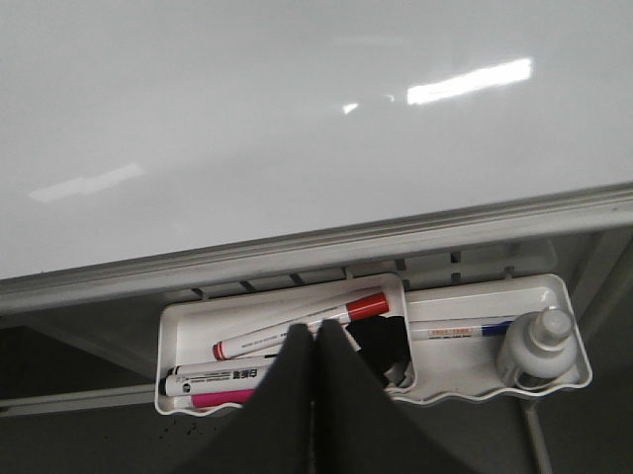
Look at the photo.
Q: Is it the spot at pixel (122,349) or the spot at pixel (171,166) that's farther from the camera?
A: the spot at pixel (122,349)
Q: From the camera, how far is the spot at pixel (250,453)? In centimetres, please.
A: around 6.5 centimetres
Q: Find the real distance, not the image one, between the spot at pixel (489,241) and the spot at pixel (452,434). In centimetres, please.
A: around 82.9 centimetres
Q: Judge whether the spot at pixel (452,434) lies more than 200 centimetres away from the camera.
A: no
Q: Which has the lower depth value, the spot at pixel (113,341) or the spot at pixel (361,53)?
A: the spot at pixel (361,53)
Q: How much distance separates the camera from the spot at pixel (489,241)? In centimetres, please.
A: around 22.1 centimetres
